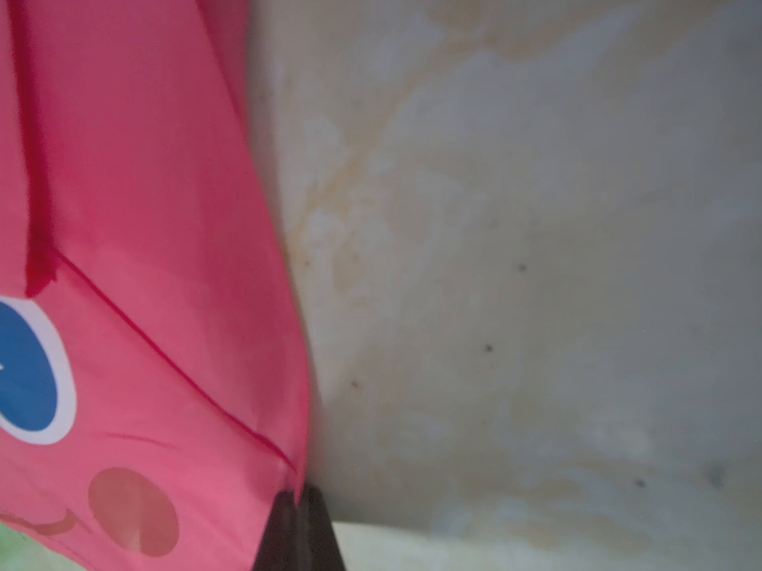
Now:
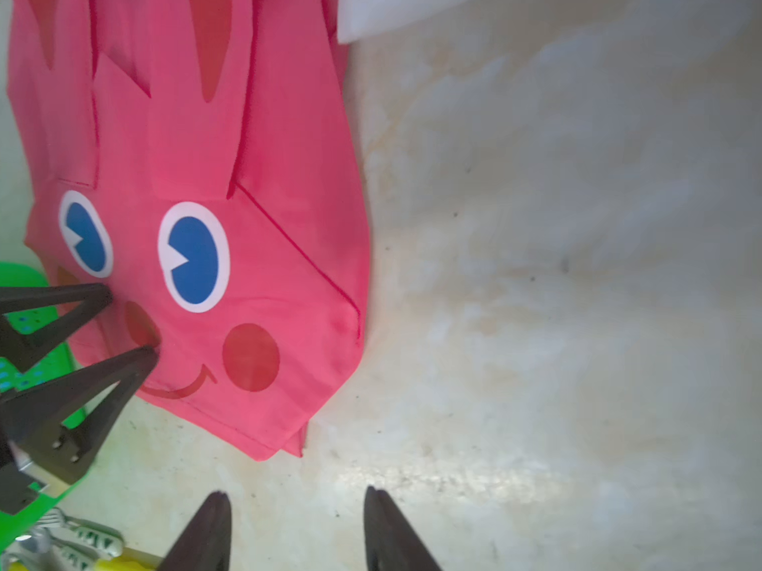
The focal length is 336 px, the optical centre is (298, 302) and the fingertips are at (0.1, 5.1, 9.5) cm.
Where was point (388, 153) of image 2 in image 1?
[350, 214]
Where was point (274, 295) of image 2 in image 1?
[156, 438]
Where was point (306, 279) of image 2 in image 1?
[203, 422]
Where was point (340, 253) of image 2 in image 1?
[259, 388]
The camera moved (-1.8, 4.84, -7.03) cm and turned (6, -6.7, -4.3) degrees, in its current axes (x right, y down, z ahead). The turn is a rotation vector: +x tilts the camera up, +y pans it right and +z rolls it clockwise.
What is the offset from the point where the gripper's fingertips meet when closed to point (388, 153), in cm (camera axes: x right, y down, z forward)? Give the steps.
Same point in image 1: (350, 214)
Lens distortion: small
With the camera's turn undone = (350, 214) rotated by (-6, 6.7, 4.3) degrees = (395, 255)
Disparity in y = 255 - 153 = 102 px
Pixels from centre = 255 - 302 = -47 px
Depth = (focal length · move down - pixels from centre · move ahead) / disparity = (336 · 4.84 - (-47) · (-7.03)) / 102 = (1626.24 - 330.41) / 102 = 1295.83 / 102 = 12.7 cm
Right of the camera ≈ 3.4 cm
Down from the camera ≈ -5.3 cm
Offset = (right, down, depth) - fingertips = (3.4, -5.3, 12.7) - (0.1, 5.1, 9.5) = (3.3, -10.4, 3.2) cm
Between the fingers? no
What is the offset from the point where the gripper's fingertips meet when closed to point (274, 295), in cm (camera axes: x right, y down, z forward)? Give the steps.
Same point in image 1: (156, 438)
Lens distortion: small
With the camera's turn undone = (156, 438) rotated by (-6, 6.7, 4.3) degrees = (184, 464)
Disparity in y = 464 - 295 = 169 px
Pixels from centre = 464 - 302 = 162 px
Depth = (focal length · move down - pixels from centre · move ahead) / disparity = (336 · 4.84 - 162 · (-7.03)) / 169 = (1626.24 - (-1138.86)) / 169 = 2765.1 / 169 = 16.4 cm
Right of the camera = (x - centre x) · depth / focal length = (274 - 298) · 16.4 / 336 = -1.2 cm
Down from the camera = (y - centre y) · depth / focal length = (295 - 302) · 16.4 / 336 = -0.3 cm
Offset = (right, down, depth) - fingertips = (-1.2, -0.3, 16.4) - (0.1, 5.1, 9.5) = (-1.3, -5.4, 6.9) cm
Between the fingers? no
